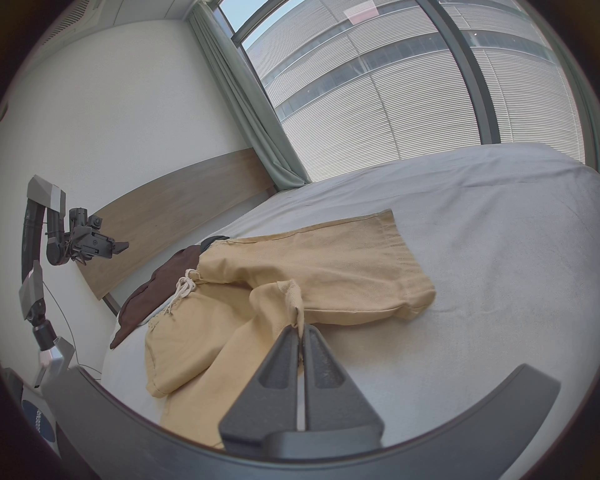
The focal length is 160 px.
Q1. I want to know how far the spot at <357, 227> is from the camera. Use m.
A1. 0.281 metres.

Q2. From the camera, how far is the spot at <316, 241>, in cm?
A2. 29.3 centimetres.

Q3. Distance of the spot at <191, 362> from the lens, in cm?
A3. 13.4 centimetres.

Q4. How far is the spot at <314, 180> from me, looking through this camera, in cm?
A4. 125.2 centimetres.

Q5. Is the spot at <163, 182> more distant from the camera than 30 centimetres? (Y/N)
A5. Y.

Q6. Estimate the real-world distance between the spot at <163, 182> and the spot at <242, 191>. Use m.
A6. 0.558 metres.

